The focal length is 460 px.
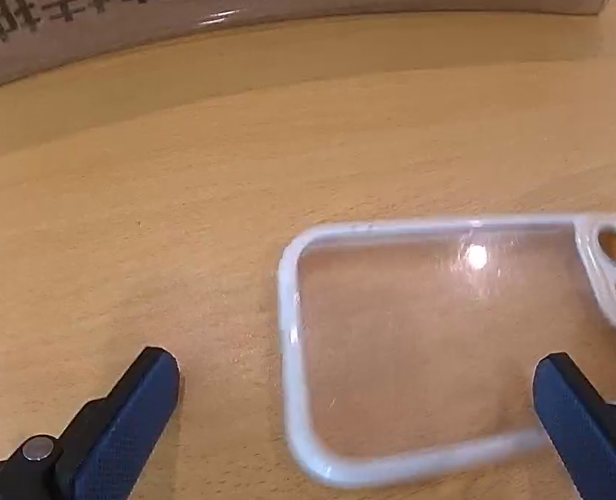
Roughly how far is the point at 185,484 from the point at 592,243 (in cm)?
13.9

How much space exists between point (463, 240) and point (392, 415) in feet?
0.190

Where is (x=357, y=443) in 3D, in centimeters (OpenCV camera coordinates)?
(1.1, 4.6, 10.2)

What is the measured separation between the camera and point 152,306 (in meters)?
0.117

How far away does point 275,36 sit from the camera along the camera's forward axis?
0.599ft

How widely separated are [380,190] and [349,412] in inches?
2.69

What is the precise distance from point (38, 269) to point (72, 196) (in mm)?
27

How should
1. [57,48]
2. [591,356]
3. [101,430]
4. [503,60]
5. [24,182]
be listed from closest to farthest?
[101,430] → [591,356] → [24,182] → [57,48] → [503,60]

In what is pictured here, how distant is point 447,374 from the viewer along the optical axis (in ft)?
0.368

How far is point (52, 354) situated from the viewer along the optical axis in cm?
10.8

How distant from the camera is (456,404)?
0.108 metres

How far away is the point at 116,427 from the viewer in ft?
0.258

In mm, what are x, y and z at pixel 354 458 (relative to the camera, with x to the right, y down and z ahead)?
(10, 49, 99)

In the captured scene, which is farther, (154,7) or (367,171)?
(154,7)

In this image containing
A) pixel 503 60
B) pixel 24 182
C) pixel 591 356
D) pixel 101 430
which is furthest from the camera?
pixel 503 60

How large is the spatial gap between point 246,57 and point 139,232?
0.291 ft

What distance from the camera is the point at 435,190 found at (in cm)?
14.1

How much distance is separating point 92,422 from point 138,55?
153 millimetres

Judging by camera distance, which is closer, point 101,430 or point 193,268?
point 101,430

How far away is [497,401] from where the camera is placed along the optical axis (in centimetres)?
10.8

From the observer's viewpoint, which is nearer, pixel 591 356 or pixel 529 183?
pixel 591 356

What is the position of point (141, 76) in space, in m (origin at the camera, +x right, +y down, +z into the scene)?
(-0.068, -0.068, 0.166)

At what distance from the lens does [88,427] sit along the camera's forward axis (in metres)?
0.076
